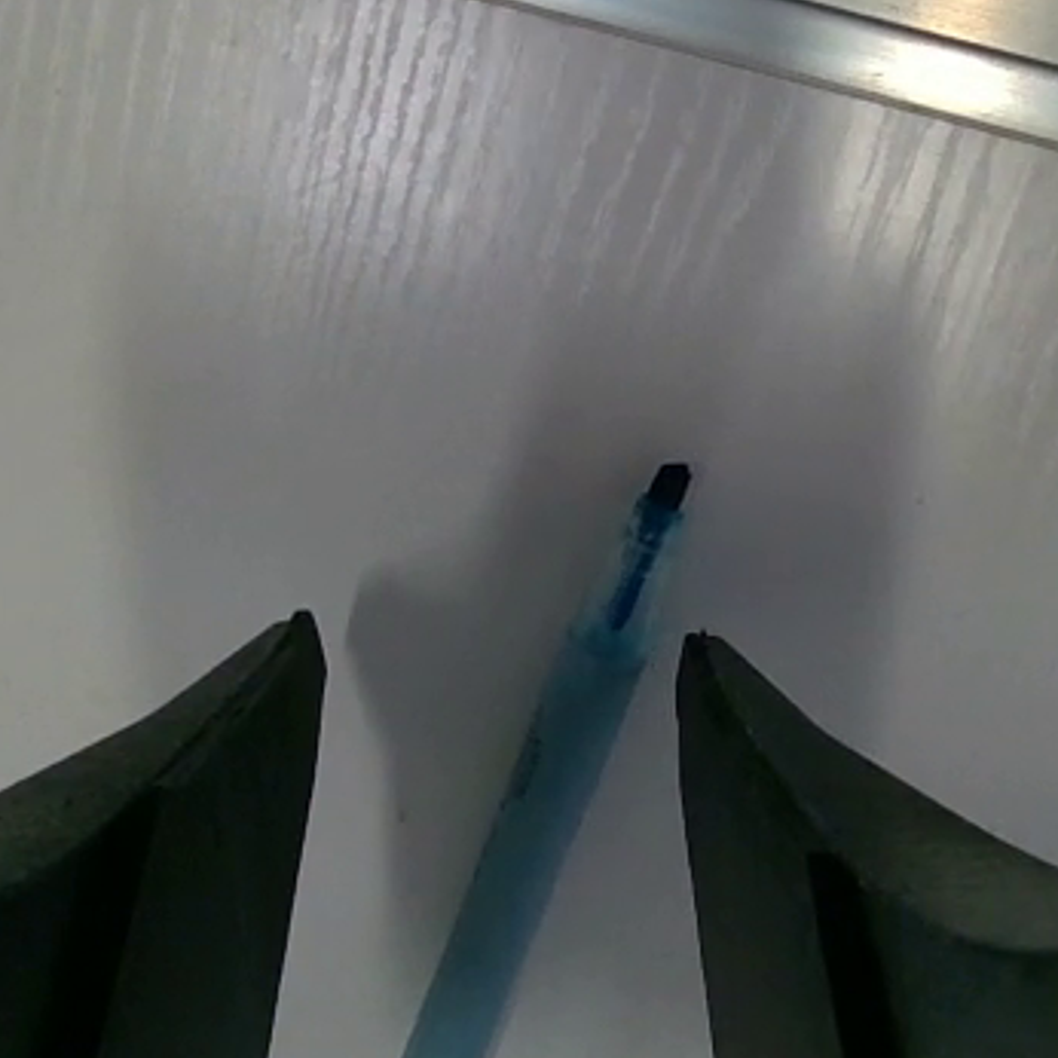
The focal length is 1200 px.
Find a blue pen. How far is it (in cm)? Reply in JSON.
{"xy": [551, 842], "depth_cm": 16.7}
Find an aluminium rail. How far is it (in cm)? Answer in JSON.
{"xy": [799, 1], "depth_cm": 14.2}
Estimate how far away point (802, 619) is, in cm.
15.7
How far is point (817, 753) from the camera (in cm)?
10.2
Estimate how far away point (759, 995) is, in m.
0.092
